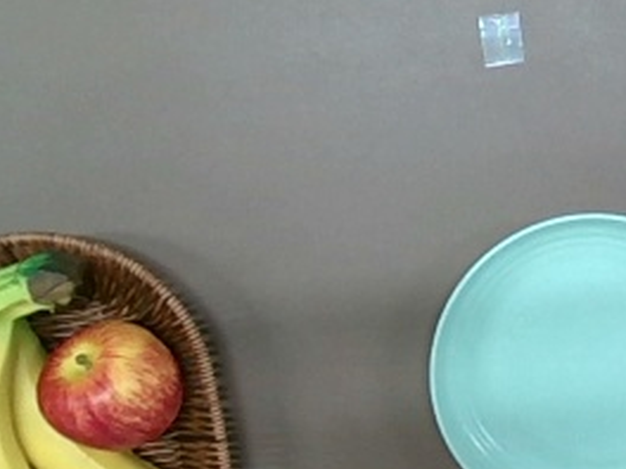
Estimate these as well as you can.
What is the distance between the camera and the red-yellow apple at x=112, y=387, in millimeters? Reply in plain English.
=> Approximately 540 mm.
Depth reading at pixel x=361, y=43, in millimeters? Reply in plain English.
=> Pixel x=361, y=43 sits about 562 mm away.
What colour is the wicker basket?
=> Brown
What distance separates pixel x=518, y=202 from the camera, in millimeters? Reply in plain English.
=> Somewhere near 557 mm.
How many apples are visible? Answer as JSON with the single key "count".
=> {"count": 1}
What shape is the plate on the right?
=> Round
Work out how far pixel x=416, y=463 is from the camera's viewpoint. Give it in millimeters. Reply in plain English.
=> The depth is 587 mm.
